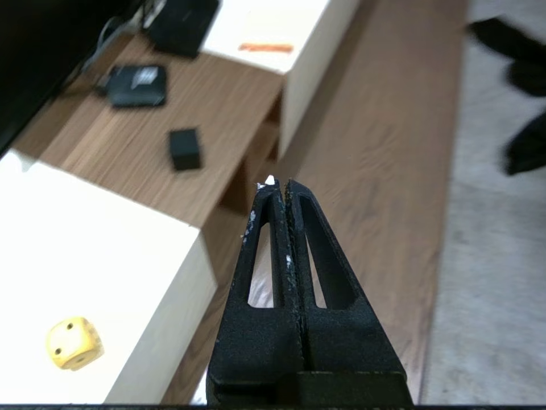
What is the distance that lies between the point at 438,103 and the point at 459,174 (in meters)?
0.273

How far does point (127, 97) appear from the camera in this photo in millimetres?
621

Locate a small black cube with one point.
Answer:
[184,150]

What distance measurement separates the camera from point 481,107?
122.5 centimetres

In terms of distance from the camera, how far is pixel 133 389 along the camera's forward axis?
516mm

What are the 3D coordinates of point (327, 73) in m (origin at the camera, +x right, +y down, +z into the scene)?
(0.181, -0.446, 1.283)

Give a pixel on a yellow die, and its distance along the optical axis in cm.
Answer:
(74, 344), 42.1 cm

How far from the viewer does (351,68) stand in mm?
1303

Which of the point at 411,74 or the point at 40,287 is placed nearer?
the point at 40,287

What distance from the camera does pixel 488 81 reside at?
128.3cm

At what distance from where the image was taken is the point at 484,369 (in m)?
0.837

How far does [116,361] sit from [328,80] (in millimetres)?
1091

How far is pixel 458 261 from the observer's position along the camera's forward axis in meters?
0.963

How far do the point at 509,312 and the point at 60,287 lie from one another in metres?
0.952

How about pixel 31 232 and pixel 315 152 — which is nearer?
pixel 31 232

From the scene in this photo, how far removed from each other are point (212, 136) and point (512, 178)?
91.3 cm

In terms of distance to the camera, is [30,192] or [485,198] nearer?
[30,192]

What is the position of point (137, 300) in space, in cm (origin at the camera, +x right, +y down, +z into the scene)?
(-18.3, 12.8, 48.8)

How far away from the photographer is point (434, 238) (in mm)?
993
